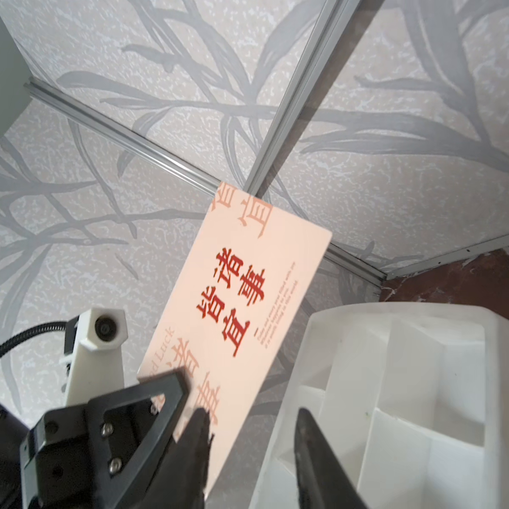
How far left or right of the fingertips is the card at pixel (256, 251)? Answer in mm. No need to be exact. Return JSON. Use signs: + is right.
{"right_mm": 3}

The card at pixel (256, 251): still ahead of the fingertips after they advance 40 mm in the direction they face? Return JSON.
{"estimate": true}

